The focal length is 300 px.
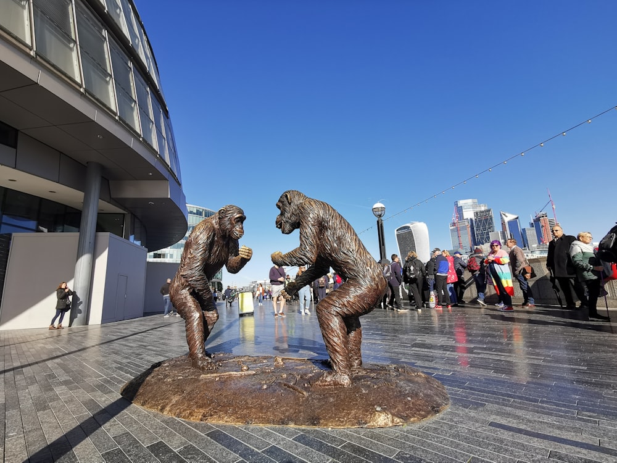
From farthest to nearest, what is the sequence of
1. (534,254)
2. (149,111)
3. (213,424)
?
1. (534,254)
2. (149,111)
3. (213,424)

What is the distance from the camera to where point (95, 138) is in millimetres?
10102

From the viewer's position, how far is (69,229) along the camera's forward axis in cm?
1441

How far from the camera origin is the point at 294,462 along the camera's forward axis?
1.57 meters

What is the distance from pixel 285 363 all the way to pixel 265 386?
742mm

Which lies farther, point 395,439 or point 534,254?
point 534,254

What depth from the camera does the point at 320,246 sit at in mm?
2791

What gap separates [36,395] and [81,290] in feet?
32.1

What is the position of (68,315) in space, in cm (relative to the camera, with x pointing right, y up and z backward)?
(-899, -313, -1108)

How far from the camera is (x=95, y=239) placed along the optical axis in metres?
11.7

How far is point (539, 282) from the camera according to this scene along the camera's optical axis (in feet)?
31.5

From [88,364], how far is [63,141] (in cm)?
941

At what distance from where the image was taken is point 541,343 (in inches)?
165

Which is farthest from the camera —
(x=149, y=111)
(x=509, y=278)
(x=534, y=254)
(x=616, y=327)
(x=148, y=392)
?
(x=534, y=254)

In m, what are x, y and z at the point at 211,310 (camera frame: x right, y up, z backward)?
(-1.26, -1.02, -3.86)

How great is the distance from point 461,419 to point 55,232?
52.2 ft

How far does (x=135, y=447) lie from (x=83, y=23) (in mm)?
13407

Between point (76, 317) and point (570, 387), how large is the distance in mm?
13692

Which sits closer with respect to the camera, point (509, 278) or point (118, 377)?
point (118, 377)

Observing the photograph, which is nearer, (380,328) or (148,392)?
(148,392)

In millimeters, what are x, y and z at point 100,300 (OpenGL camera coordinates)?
(-8000, -2651, -11414)

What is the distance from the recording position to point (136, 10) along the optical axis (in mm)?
16000

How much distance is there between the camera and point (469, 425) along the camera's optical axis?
1924 millimetres
